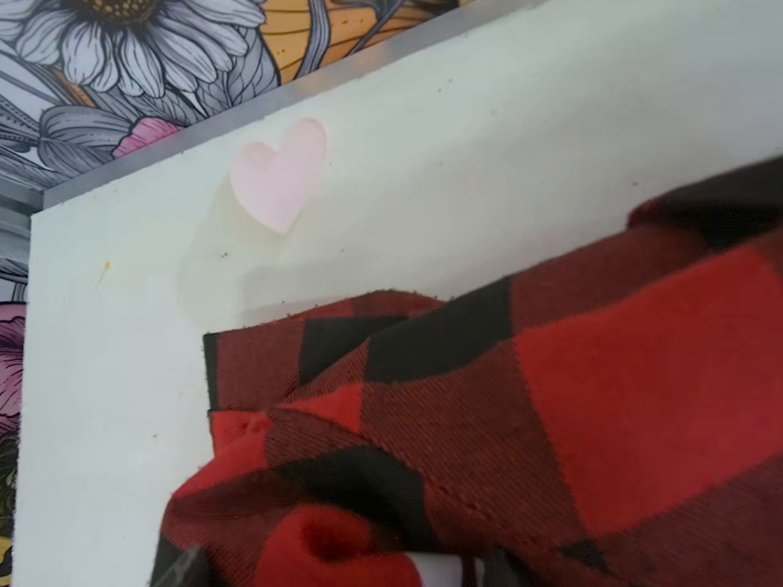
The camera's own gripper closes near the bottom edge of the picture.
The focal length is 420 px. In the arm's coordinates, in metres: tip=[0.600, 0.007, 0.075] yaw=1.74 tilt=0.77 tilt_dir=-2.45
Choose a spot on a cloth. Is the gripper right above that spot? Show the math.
Cloth: at (674, 414)
Spot straight below the gripper: (418, 519)
Offset right in the image ≈ 0.063 m
Offset up in the image ≈ 0.033 m
Image right, in the arm's axes = (cos(yaw), sin(yaw)) = (cos(1.74), sin(1.74)) = (-0.168, 0.986)
Image up, in the arm's axes = (-sin(yaw), cos(yaw)) = (-0.986, -0.168)
Move = offset right × image right + offset up × image up = 0.063 × (-0.168, 0.986) + 0.033 × (-0.986, -0.168) = (-0.043, 0.057) m
Goal = tip + move = (0.600, 0.007) + (-0.043, 0.057) = (0.557, 0.064) m
Length of the move = √((-0.043)² + 0.057²) = 0.071 m
Lined up (within 0.02 m)? 0.071 ≥ 0.02, so no
